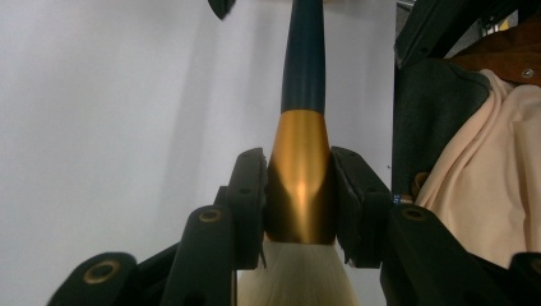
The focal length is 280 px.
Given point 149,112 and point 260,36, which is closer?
point 149,112

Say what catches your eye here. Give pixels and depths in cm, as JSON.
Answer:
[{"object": "dark handle", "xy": [303, 58], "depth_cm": 9.2}, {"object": "pale bristles", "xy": [296, 281], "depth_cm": 7.0}, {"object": "ferrule", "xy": [300, 177], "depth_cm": 8.0}]

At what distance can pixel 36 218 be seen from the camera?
157 millimetres

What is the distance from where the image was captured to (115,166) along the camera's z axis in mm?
172

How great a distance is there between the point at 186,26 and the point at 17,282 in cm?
19.0

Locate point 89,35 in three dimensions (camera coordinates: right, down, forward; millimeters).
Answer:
(-127, -83, 193)

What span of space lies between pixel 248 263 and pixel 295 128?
41mm

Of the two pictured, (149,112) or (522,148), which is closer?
(149,112)

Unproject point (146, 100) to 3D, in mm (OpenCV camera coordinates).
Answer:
(-85, -36, 187)

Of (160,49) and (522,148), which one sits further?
(522,148)

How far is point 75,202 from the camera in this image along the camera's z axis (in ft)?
0.534

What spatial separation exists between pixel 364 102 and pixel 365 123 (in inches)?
0.68

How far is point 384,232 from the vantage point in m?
0.067

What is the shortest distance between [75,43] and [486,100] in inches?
14.08

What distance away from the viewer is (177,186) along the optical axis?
0.175m

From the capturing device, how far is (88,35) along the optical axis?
19.3cm

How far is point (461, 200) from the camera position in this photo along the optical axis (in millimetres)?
239

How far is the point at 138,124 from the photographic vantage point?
182 mm
